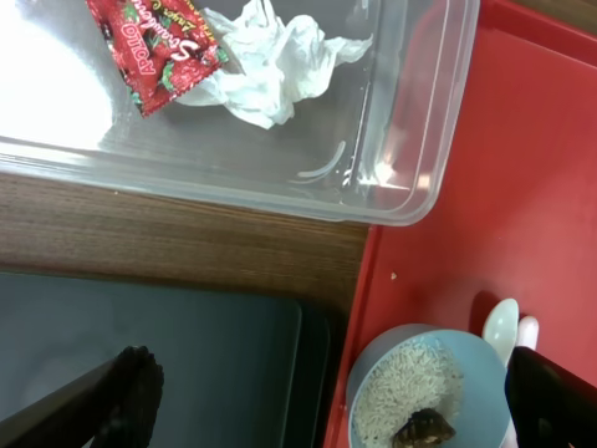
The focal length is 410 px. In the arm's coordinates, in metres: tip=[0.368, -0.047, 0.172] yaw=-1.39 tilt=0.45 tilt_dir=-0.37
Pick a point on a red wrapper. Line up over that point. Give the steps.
Red wrapper: at (154, 30)
Where the gripper would land: (265, 254)
Error right in the image ≈ -0.061 m
Error up in the image ≈ 0.126 m
Image right, in the arm's axes = (cos(yaw), sin(yaw)) = (cos(-1.39), sin(-1.39)) = (0.180, -0.984)
Image up, in the arm's axes = (-sin(yaw), cos(yaw)) = (0.984, 0.180)
Move = error right * image right + error up * image up = -0.061 * (0.180, -0.984) + 0.126 * (0.984, 0.180) = (0.113, 0.083) m
Target = tip + move = (0.368, -0.047) + (0.113, 0.083) = (0.481, 0.036) m
Length of the move = sqrt(0.113^2 + 0.083^2) = 0.140 m
Already lined up (within 0.02 m)? 0.140 >= 0.02, so no
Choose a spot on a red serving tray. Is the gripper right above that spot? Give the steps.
Red serving tray: at (559, 229)
Where the gripper would land: (265, 254)
Error right in the image ≈ 0.235 m
Error up in the image ≈ 0.014 m
Image right, in the arm's axes = (cos(yaw), sin(yaw)) = (cos(-1.39), sin(-1.39)) = (0.180, -0.984)
Image up, in the arm's axes = (-sin(yaw), cos(yaw)) = (0.984, 0.180)
Move = error right * image right + error up * image up = 0.235 * (0.180, -0.984) + 0.014 * (0.984, 0.180) = (0.056, -0.229) m
Target = tip + move = (0.368, -0.047) + (0.056, -0.229) = (0.424, -0.276) m
Length of the move = sqrt(0.056^2 + (-0.229)^2) = 0.236 m
Lined up (within 0.02 m)? 0.236 >= 0.02, so no
